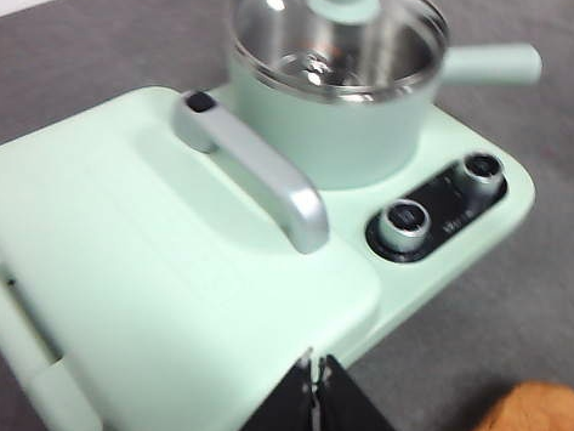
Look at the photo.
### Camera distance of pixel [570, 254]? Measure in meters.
0.447 meters.

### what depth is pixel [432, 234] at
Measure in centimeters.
It's about 37.7 centimeters away.

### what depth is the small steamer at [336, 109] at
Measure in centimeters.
It's about 35.1 centimeters away.

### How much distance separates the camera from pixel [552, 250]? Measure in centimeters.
Somewhere near 44.9 centimeters.

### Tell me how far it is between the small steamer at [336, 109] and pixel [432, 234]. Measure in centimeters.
Just about 10.9 centimeters.

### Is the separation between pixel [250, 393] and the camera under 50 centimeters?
yes

